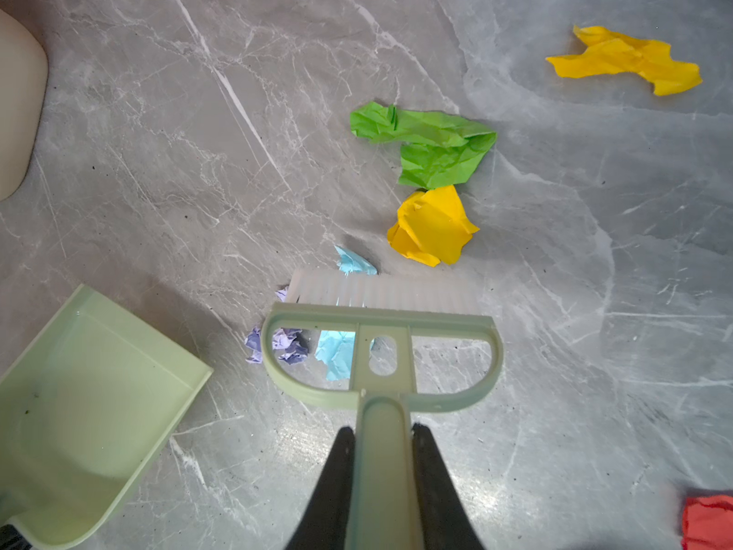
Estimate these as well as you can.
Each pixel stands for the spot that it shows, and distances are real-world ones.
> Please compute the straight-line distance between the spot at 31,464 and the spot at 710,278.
45.7 cm
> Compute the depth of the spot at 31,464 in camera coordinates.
22.9 cm
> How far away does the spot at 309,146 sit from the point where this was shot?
25.2 cm
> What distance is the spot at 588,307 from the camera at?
19.2 cm
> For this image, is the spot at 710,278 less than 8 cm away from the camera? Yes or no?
no
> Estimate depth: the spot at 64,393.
23.9 cm
